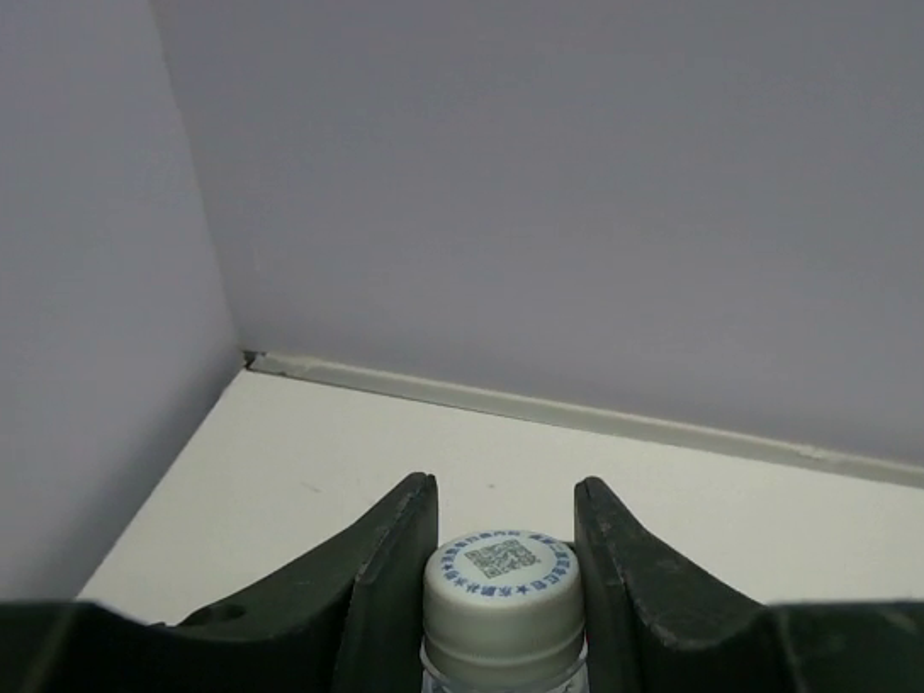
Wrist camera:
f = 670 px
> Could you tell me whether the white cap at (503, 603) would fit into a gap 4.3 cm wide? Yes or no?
Yes
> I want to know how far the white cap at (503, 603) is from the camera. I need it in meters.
0.107 m
